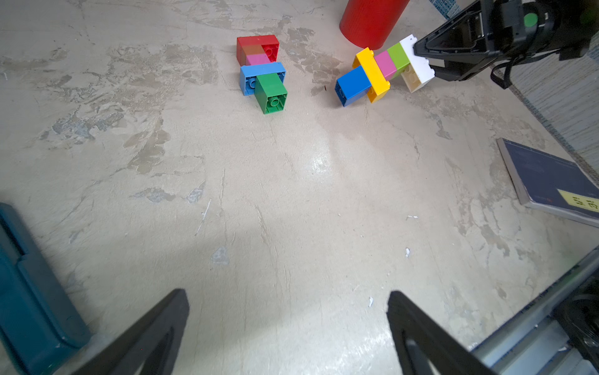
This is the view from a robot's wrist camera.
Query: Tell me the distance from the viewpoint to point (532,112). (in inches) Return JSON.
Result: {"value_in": 20.8}
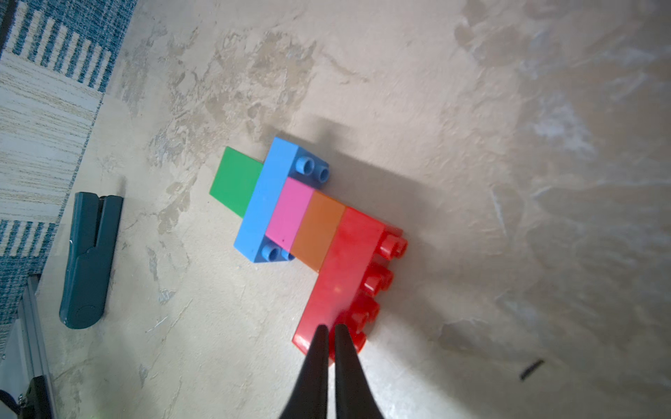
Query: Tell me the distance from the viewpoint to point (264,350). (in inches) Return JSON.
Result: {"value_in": 6.1}
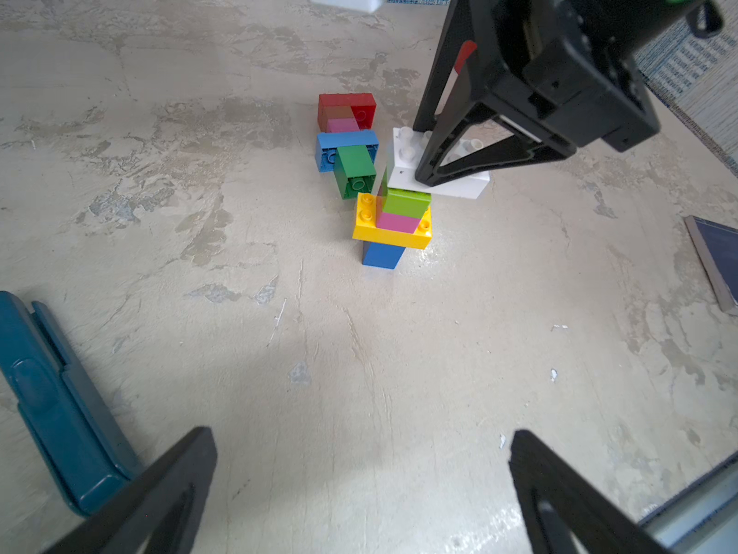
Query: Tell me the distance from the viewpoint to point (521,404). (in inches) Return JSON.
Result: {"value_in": 10.3}
